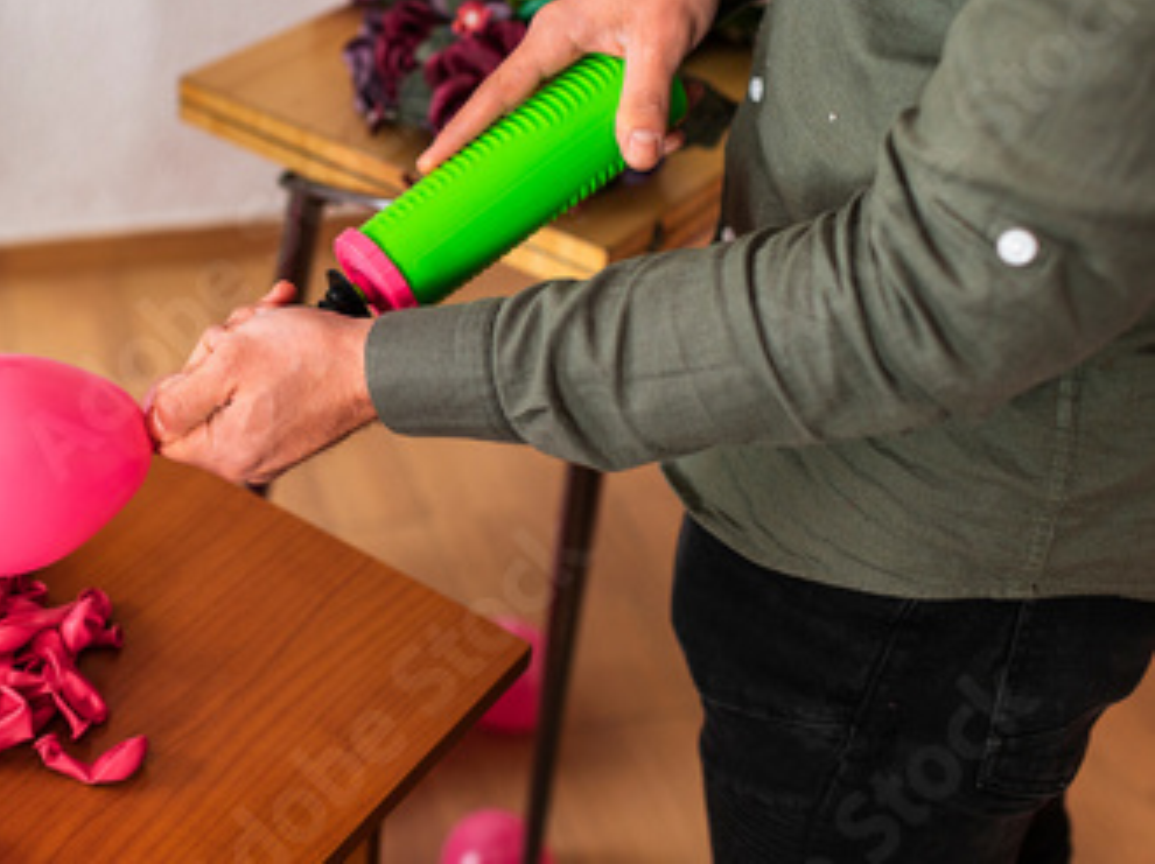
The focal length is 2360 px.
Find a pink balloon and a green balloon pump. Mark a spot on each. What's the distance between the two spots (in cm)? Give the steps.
Pink balloon: at (12, 463), depth ≈ 149.3 cm
Green balloon pump: at (488, 194), depth ≈ 154.3 cm
Difference in the image plane ≈ 35.1 cm
Depth difference = 154.3 - 149.3 = 5.0 cm
Distance = sqrt(difference in the image plane^2 + depth difference^2) = sqrt(35.1^2 + 5.0^2) = 35.5 cm
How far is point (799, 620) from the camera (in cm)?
157.8
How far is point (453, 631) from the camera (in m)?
1.646
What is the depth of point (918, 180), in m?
1.295
